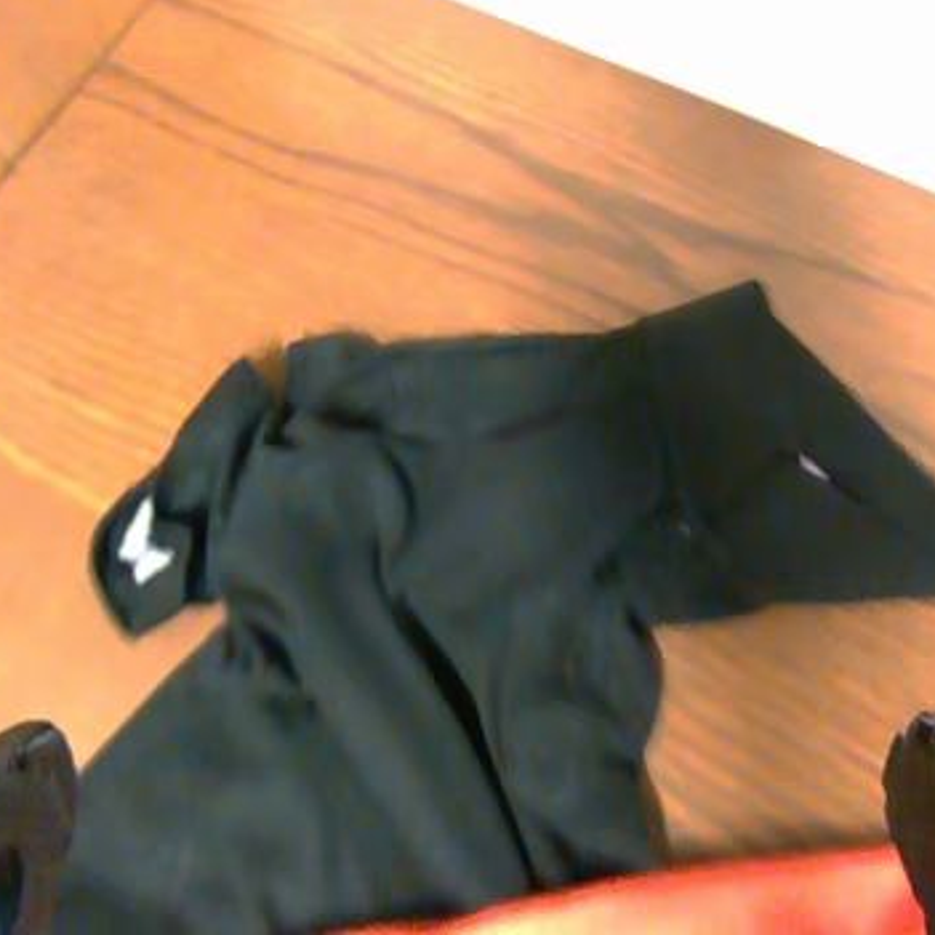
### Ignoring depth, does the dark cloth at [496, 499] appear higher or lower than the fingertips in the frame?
higher

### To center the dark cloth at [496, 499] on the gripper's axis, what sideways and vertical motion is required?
0.7 cm to the right, 11.5 cm down

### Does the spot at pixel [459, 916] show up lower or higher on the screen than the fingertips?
lower

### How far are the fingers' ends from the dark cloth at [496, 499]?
29.2 cm

